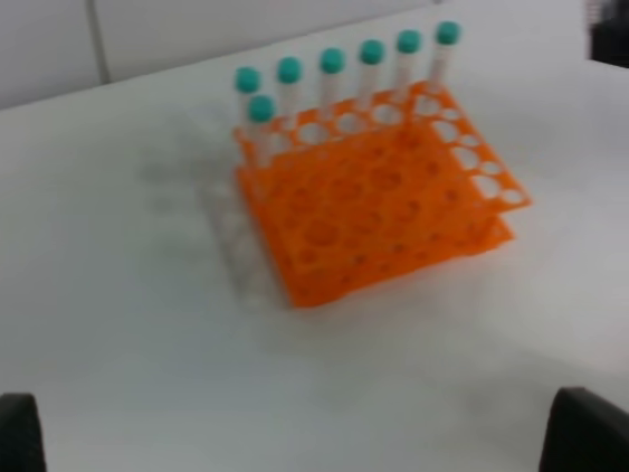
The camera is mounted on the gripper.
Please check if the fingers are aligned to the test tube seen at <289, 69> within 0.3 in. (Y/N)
N

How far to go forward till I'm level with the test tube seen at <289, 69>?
419 mm

